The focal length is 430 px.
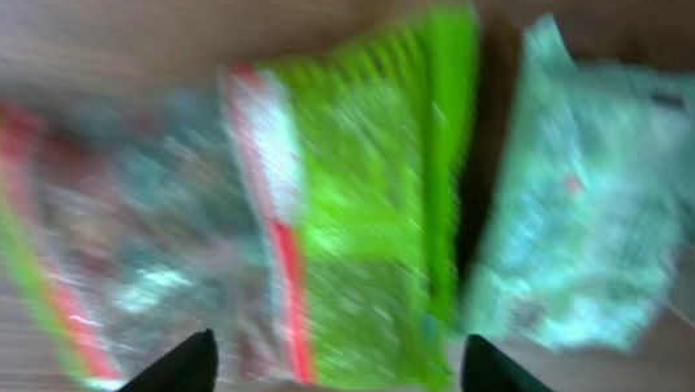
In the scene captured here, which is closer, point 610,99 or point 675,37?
point 610,99

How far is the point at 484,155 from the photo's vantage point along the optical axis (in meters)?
0.167

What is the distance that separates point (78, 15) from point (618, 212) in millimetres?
183

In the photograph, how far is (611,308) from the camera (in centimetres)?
16.2

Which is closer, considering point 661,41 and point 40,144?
point 40,144

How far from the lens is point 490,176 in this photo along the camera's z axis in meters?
0.171

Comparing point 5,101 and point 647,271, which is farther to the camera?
point 647,271

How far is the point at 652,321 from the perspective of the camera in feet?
0.730

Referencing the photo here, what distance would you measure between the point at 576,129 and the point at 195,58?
0.123 meters

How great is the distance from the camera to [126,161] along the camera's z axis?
0.473ft

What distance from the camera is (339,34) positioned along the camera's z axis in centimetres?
14.1

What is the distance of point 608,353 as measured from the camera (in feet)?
0.743

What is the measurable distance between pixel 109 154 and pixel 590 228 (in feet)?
0.546

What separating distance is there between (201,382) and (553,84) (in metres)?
0.126

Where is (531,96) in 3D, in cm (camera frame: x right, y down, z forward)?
(5.8, -3.1, 13.5)

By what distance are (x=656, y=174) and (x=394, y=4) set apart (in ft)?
0.333

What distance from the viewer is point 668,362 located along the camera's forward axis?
0.238 meters

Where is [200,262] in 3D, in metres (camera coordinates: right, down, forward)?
(-0.057, 0.026, 0.164)

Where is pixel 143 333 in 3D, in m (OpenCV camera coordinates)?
(-0.083, 0.056, 0.172)

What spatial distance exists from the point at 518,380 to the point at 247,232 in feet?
0.366

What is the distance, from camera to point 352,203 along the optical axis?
5.46 inches
